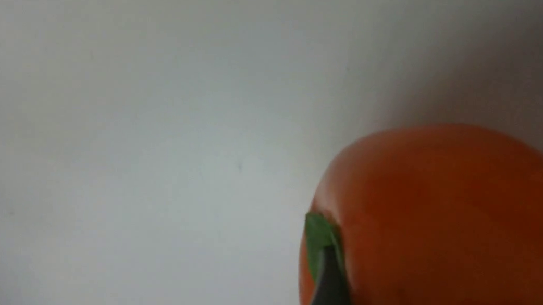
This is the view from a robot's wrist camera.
Q1. How big is the depth gap between the surface at (60,59) and the surface at (181,53) (meters)? Roughly is fine.
A1. 0.03

Q2. How much deeper does the surface at (74,239) sit in the image than the surface at (337,83) (meters)? Roughly is fine.
A2. 0.09

Q3. What distance separates the surface at (246,170) from the camera (meters)? Roughly is fine.
A3. 0.16

Q4. i need the depth for the surface at (25,4)
Use meters. Roughly is fine.
A4. 0.18

